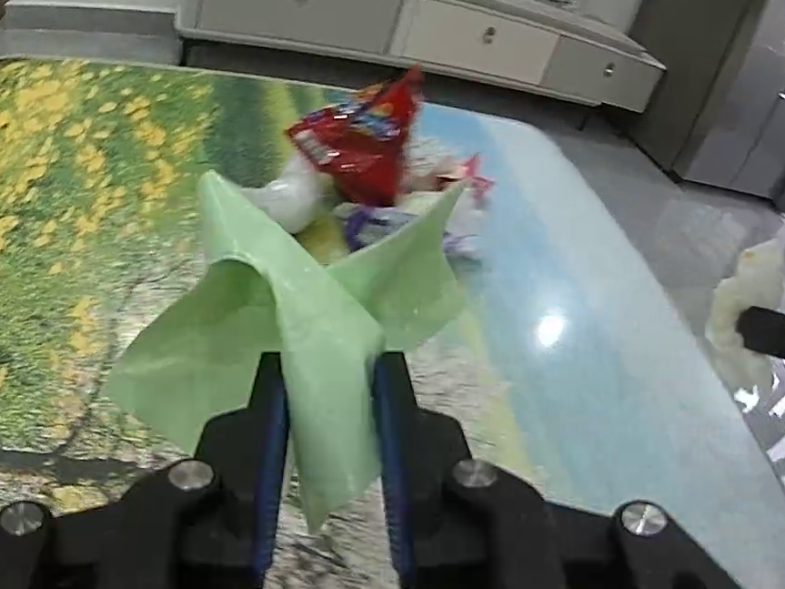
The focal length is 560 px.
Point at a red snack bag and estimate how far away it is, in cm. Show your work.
Pixel: (353, 140)
Endpoints: (351, 98), (396, 196)
Size in the image = √((396 − 351)² + (196 − 98)²) = 108 px
True size ≈ 6.8 cm
Depth = focal length × true size ÷ size in the image = 560 × 6.8 ÷ 108 = 35.3 cm
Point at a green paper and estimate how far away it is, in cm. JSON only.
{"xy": [307, 305], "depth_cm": 11.9}
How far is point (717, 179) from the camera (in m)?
1.945
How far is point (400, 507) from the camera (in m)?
0.073
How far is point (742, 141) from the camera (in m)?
1.840
